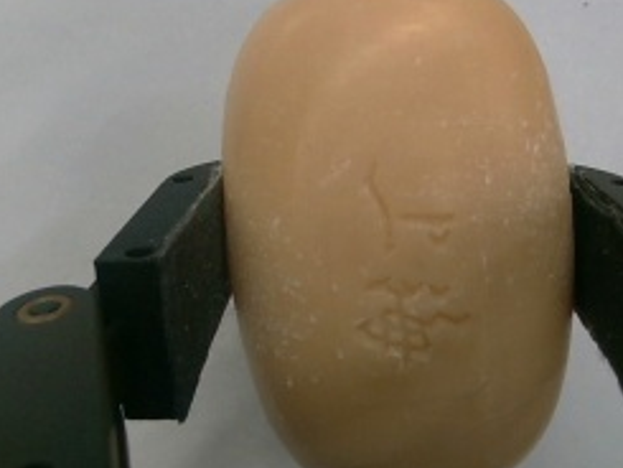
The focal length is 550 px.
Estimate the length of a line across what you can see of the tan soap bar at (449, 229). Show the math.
Physical size ≈ 5.7 cm
Edges: (231, 244), (571, 221)
Size in the image = sqrt((571 - 231)^2 + (244 - 221)^2) = 341 px
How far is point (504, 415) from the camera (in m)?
0.09
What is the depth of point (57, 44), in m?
0.15
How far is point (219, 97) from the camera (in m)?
0.15
